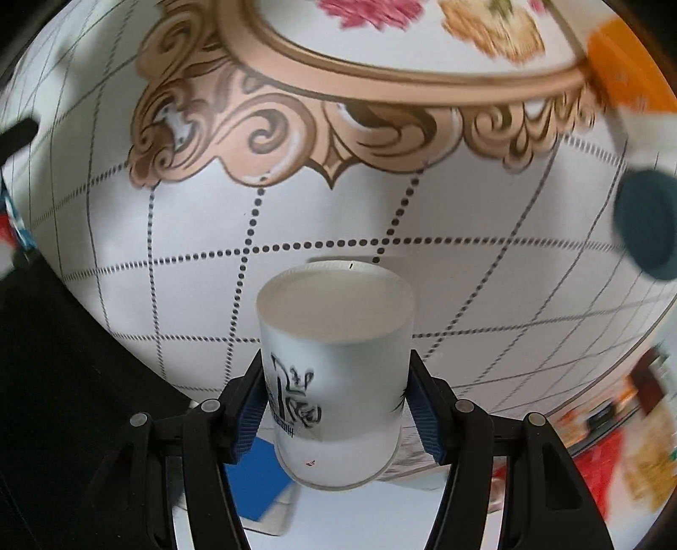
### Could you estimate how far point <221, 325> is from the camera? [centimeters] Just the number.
19

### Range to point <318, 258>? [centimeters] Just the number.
15

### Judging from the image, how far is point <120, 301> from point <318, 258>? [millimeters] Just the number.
206

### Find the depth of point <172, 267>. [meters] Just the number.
0.16

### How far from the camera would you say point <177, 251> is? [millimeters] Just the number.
156

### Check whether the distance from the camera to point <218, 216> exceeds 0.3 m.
no

